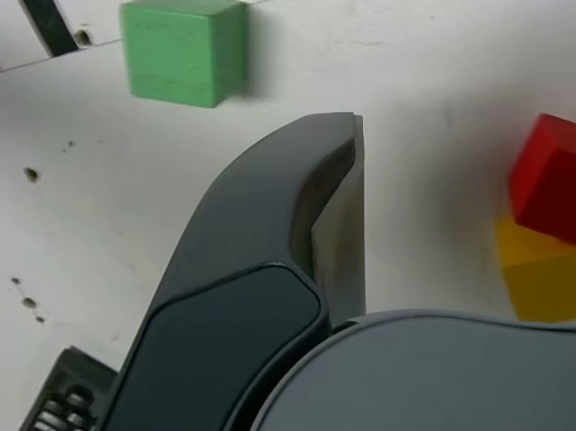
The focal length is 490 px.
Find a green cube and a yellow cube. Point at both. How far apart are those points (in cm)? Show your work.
Green cube: pixel (185, 40), depth ≈ 20.1 cm
Yellow cube: pixel (548, 275), depth ≈ 23.0 cm
Offset across the image ≈ 19.0 cm
Depth offset = 23.0 - 20.1 = 2.9 cm
Distance = √(offset across the image² + depth offset²) = √(19.0² + 2.9²) = 19.2 cm
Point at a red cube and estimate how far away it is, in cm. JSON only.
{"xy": [574, 180], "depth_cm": 20.2}
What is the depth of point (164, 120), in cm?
26.8
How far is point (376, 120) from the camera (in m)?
0.245
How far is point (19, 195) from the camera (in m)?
0.316
